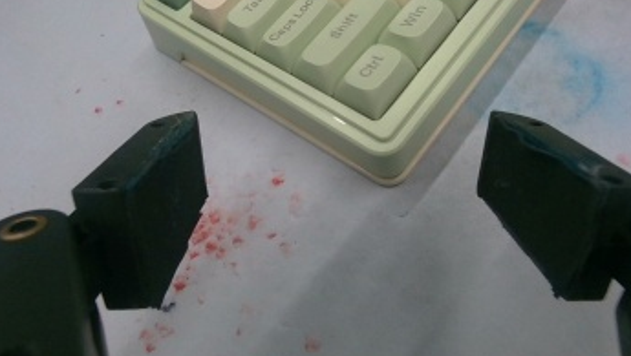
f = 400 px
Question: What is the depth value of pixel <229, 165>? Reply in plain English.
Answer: About 6.2 inches.

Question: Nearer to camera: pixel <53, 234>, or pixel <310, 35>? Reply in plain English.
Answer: Pretty sure it's pixel <53, 234>.

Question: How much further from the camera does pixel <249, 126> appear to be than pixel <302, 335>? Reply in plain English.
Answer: Depth difference is 1.6 inches.

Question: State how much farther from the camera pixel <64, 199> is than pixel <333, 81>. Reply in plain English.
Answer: Around 1.8 inches, I think.

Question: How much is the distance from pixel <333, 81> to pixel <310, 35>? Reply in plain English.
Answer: Looks like 0.9 inches.

